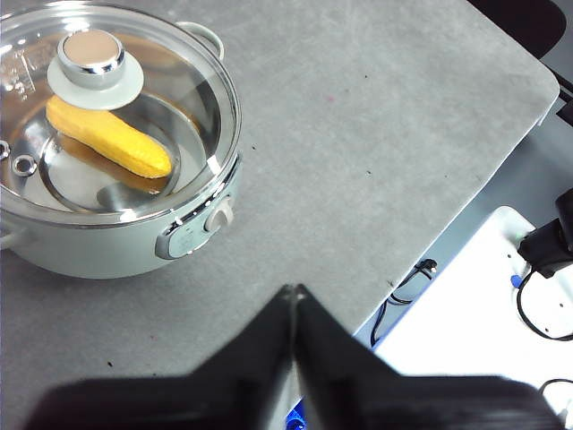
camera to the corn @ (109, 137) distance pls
~0.395 m.
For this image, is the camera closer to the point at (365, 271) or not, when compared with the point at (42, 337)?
No.
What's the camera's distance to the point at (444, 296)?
~0.518 m.
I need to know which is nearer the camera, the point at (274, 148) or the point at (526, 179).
The point at (274, 148).
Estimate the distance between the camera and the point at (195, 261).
~0.454 m.
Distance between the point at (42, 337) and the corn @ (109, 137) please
~0.199 m.
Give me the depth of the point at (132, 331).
~0.405 m.
